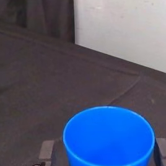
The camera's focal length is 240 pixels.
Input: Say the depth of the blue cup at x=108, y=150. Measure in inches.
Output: Looks like 8.5 inches.
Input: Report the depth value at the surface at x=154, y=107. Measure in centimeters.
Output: About 33.5 centimeters from the camera.
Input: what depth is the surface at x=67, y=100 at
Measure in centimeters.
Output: Maybe 35.9 centimeters.
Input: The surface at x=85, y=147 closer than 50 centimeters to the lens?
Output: Yes
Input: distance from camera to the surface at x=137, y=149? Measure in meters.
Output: 0.193 meters.
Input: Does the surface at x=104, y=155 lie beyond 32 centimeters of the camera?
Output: No
